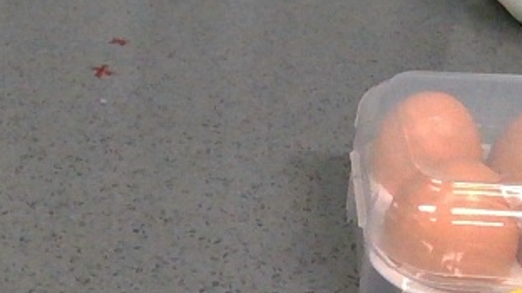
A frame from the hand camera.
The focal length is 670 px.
[request] Estimate the egg @ <450, 225>'s real width, not how big it looks in the image. Answer in millimeters.
[reply] 39 mm
